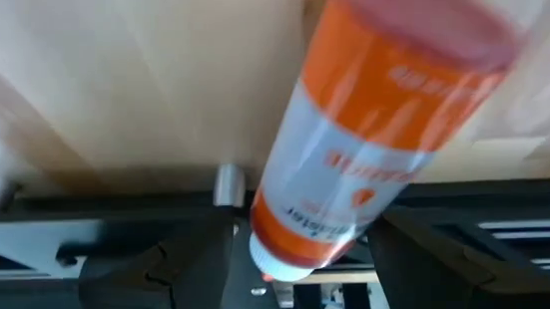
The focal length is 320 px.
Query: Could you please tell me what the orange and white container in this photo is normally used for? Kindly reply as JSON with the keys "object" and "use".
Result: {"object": "orange and white container", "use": "storing and dispensing a product"}
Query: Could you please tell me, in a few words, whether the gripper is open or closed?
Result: Partly closed, around an object
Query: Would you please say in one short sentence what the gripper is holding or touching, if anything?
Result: The gripper is holding an orange and white bottle-like container.
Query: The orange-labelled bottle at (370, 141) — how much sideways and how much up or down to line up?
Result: 0.010 m right and 0.037 m up, roughly.
